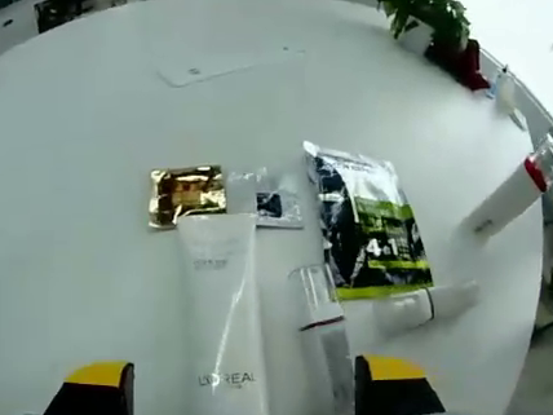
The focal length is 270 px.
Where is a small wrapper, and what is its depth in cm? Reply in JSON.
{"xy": [191, 190], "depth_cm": 23.1}
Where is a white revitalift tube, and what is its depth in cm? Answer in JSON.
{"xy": [217, 242], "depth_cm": 20.3}
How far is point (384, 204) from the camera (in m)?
0.248
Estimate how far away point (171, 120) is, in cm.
27.6
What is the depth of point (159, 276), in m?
0.194
